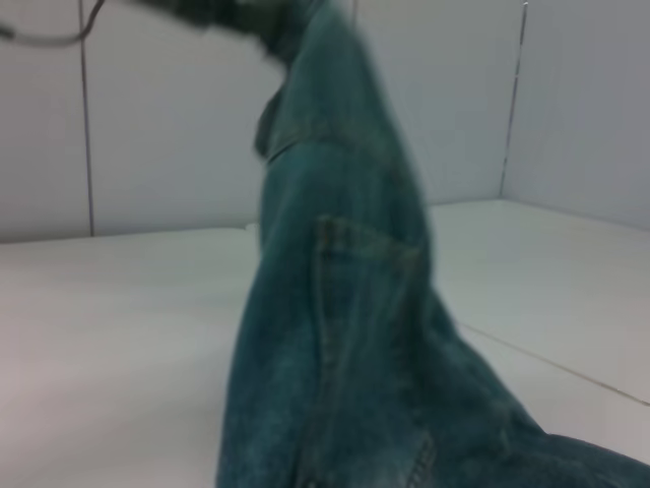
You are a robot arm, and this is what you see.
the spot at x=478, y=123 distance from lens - 1.12 metres
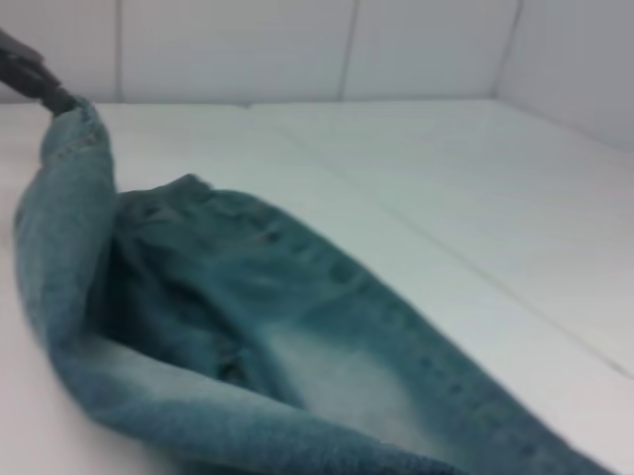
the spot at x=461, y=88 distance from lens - 1.24 metres
